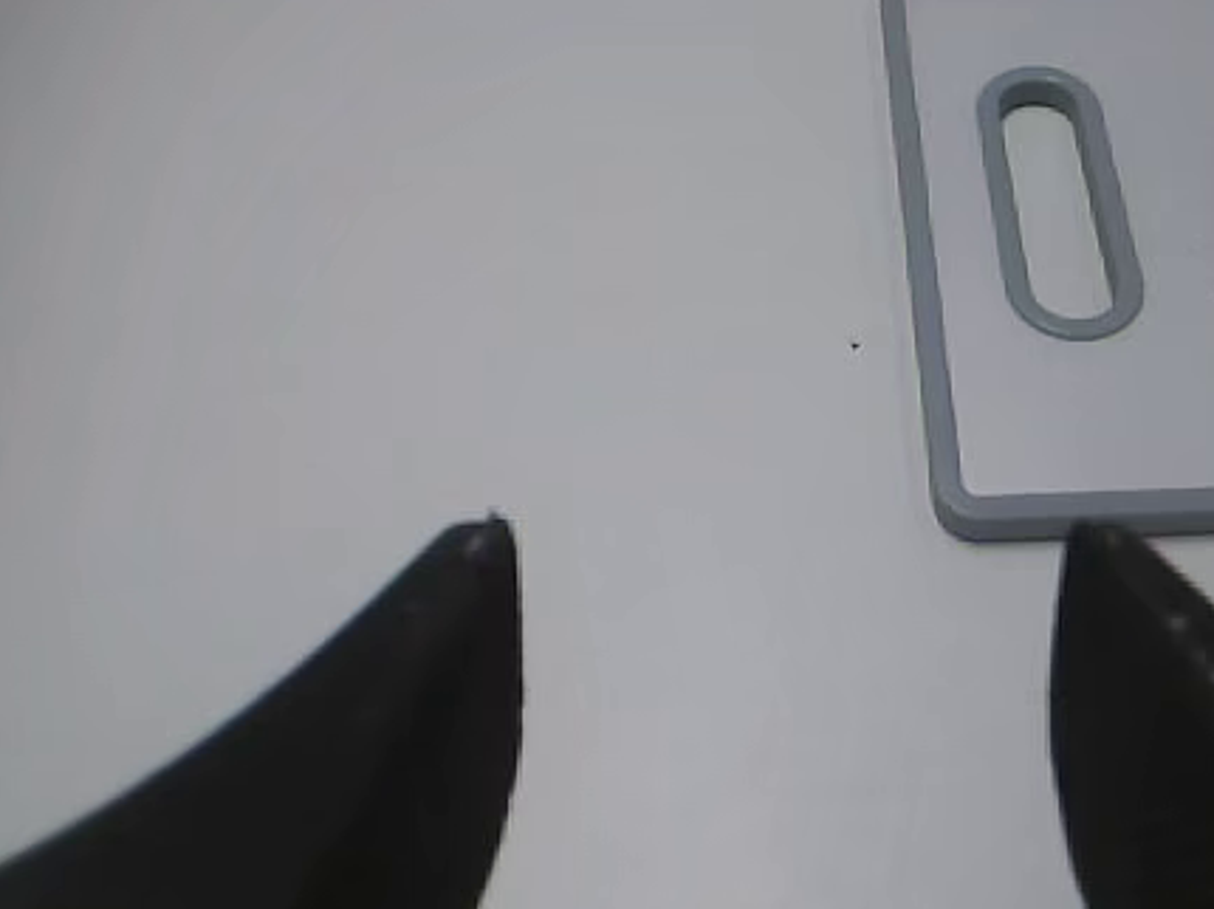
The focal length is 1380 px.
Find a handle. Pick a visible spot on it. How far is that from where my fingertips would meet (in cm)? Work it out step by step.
Where the fingertips would meet: pixel (787, 633), depth ~ 12.0 cm
Handle: pixel (1026, 88), depth ~ 46.6 cm
Ahead = object depth - fingertip depth = 46.6 - 12.0 = 34.6 cm
Right of the fingertips ~ 8.6 cm
Down from the fingertips ~ -9.0 cm
Distance = sqrt(ahead**2 + right**2 + down**2) = sqrt(34.6**2 + 8.6**2 + (-9.0)**2) = 36.8 cm
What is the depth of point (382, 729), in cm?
8.5
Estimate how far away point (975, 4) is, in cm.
49.3
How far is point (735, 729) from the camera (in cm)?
34.2
